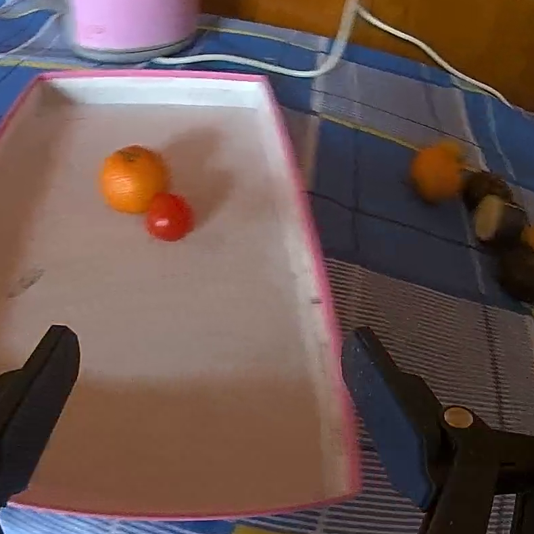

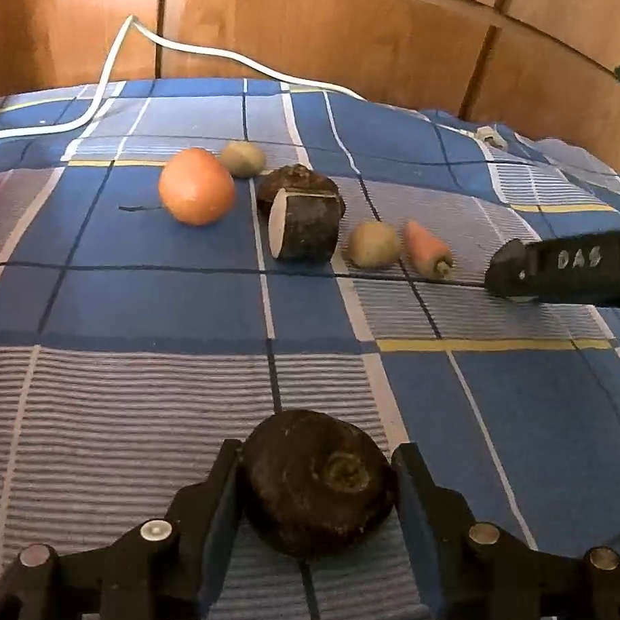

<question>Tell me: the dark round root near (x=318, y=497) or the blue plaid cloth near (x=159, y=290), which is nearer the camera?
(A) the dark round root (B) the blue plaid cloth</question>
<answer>(A) the dark round root</answer>
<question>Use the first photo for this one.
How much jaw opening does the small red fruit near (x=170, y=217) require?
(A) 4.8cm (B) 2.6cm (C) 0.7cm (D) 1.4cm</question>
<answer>(B) 2.6cm</answer>
